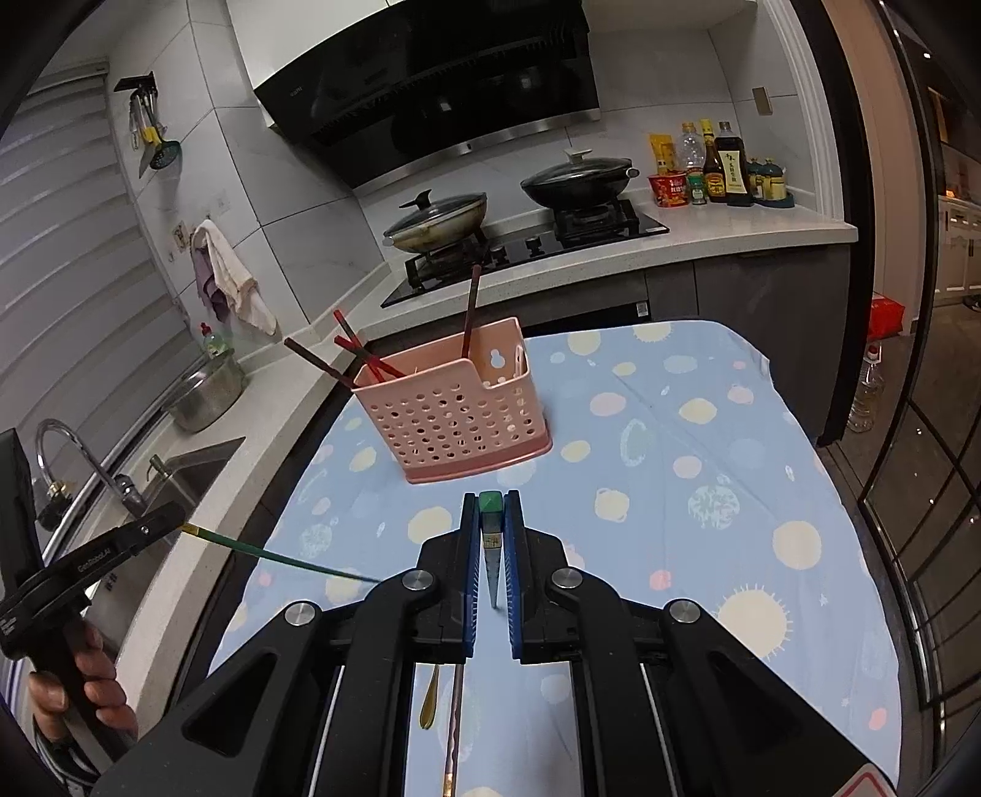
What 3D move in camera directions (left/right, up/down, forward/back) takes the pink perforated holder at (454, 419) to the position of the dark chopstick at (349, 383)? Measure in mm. 113 millimetres left / 38 millimetres up / 16 millimetres back.
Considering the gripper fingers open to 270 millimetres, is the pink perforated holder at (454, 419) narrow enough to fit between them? Yes.
